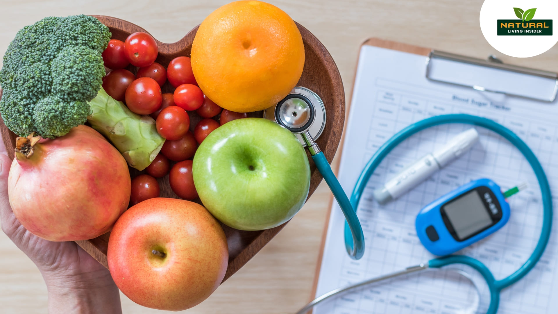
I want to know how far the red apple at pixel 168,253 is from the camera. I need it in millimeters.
Roughly 296mm.
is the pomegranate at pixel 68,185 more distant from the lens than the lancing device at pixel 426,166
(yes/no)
No.
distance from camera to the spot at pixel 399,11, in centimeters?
Roughly 45.5cm.
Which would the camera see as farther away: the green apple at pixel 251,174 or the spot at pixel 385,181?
The spot at pixel 385,181.
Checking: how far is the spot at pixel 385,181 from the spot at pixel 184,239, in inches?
Roughly 8.8in.
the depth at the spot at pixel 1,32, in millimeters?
Roughly 439mm.
